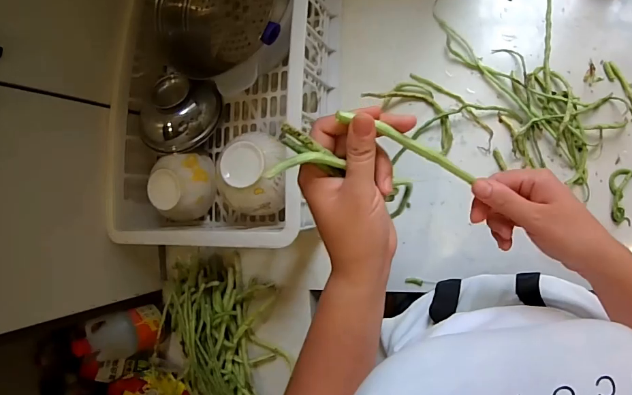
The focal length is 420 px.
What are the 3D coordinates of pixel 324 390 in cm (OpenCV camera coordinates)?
(0.2, 16.6, 33.5)

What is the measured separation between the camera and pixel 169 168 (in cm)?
61.1

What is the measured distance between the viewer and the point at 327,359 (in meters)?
0.337

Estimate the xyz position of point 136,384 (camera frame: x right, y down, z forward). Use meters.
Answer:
(-0.386, 0.362, 0.734)

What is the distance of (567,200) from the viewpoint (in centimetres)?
29.7

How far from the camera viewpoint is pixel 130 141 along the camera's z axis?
69.0cm

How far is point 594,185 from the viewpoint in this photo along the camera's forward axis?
0.482m

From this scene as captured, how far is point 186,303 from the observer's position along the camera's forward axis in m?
0.632

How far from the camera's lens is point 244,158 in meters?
0.532

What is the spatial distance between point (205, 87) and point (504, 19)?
466 millimetres

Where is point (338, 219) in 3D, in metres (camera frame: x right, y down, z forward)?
(0.017, 0.016, 0.303)

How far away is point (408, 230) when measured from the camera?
59.1 centimetres

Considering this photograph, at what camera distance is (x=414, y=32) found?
0.590 m

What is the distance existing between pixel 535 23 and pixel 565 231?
1.262ft

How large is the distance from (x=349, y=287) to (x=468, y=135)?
1.113 ft
